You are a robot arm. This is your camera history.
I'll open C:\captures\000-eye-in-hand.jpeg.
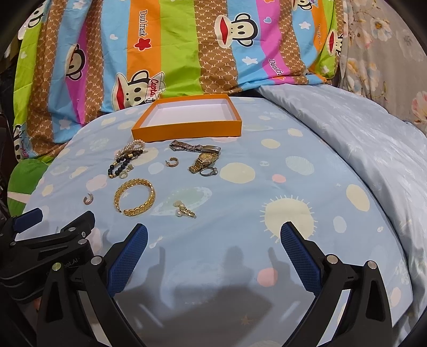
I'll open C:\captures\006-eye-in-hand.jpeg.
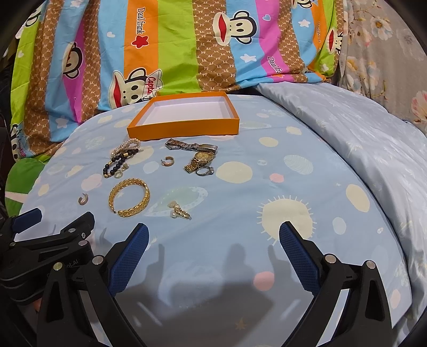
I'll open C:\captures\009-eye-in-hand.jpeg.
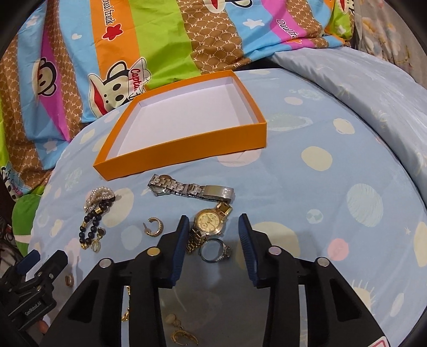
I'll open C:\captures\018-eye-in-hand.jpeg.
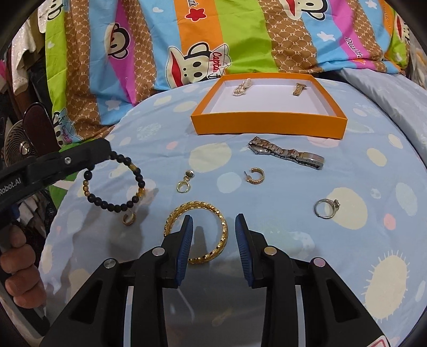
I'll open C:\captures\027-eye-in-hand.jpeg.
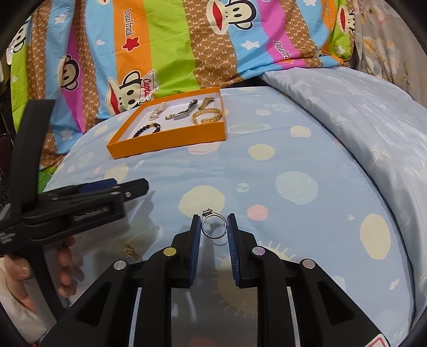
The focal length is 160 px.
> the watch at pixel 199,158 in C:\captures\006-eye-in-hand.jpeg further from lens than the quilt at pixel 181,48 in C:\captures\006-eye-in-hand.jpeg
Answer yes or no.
No.
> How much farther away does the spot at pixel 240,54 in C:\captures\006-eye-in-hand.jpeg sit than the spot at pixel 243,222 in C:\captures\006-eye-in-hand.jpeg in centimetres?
by 35 cm
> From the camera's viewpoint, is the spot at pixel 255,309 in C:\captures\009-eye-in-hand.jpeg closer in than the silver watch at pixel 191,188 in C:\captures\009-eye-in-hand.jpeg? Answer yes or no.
Yes.
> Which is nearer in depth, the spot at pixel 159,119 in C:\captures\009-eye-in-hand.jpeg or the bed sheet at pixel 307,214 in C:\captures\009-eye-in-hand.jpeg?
The bed sheet at pixel 307,214 in C:\captures\009-eye-in-hand.jpeg is closest.
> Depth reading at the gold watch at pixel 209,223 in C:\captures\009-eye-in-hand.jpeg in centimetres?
Close to 12 cm.
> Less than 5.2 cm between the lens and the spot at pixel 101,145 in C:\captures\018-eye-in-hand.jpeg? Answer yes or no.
No.
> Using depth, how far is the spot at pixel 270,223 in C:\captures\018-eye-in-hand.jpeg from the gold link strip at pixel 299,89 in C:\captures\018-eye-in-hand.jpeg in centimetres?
I'd say 29 cm.
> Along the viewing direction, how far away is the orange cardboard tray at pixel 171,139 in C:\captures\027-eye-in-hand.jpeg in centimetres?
Its depth is about 24 cm.
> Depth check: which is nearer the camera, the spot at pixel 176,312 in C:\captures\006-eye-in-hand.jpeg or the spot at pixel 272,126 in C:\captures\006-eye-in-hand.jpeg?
Closer: the spot at pixel 176,312 in C:\captures\006-eye-in-hand.jpeg
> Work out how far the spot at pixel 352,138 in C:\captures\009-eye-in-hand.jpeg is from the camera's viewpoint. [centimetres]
It's roughly 15 cm from the lens.
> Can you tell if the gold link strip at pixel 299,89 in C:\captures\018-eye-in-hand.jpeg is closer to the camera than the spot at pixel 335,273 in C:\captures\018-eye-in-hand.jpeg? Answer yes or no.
No.
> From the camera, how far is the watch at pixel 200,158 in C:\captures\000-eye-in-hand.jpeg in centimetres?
Close to 23 cm.
